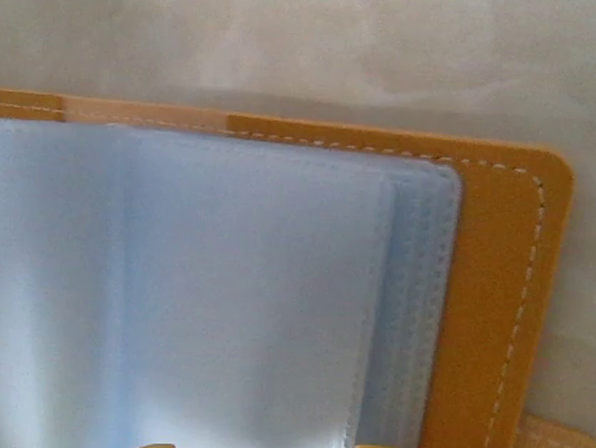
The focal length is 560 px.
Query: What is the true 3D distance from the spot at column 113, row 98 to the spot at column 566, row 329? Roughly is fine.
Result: Close to 4 inches.
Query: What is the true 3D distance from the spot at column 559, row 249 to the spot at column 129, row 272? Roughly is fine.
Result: Close to 3 inches.
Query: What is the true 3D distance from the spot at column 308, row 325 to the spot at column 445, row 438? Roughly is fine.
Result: Close to 1 inch.
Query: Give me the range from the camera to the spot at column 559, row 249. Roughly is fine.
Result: It's roughly 3 inches from the lens.
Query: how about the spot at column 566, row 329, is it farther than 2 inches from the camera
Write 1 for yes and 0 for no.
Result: 1
